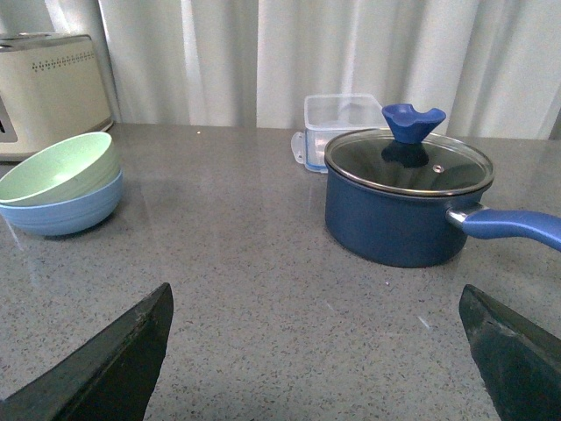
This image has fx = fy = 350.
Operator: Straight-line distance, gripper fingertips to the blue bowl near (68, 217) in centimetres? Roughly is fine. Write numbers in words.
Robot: Thirty-four centimetres.
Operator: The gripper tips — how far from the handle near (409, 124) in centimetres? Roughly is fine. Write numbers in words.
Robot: Twenty-seven centimetres.
